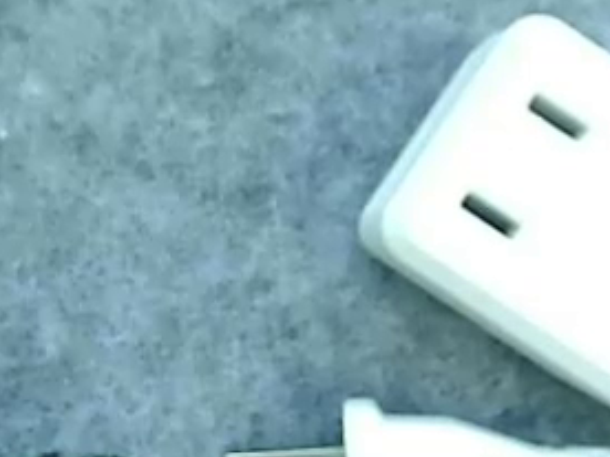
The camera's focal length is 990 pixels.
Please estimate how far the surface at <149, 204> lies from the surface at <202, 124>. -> 1.2 cm
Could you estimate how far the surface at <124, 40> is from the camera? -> 12.3 cm
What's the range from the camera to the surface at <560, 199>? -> 10.8 cm
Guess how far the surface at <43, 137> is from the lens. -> 12.1 cm
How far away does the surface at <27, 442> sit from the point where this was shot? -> 11.9 cm
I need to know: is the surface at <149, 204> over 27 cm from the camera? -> no
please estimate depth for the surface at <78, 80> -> 12.2 cm
